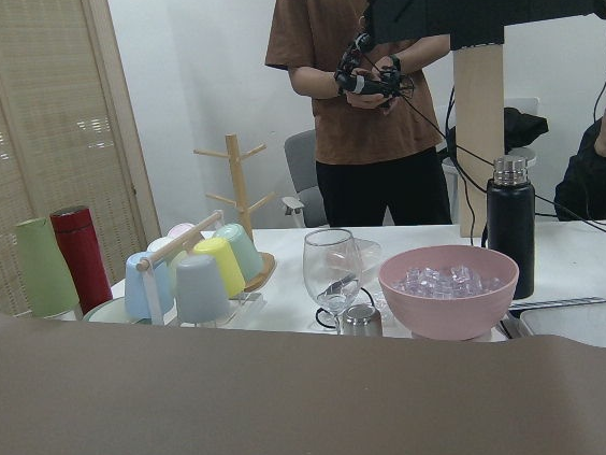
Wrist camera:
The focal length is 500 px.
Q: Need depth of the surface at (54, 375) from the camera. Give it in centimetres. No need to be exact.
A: 58 cm
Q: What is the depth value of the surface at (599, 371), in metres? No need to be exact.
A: 0.45 m
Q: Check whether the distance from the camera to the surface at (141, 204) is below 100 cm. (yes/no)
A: no
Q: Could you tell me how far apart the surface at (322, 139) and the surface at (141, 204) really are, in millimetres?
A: 902 mm
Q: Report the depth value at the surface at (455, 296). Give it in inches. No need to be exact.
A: 28 in
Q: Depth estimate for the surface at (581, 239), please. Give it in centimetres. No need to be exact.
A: 101 cm
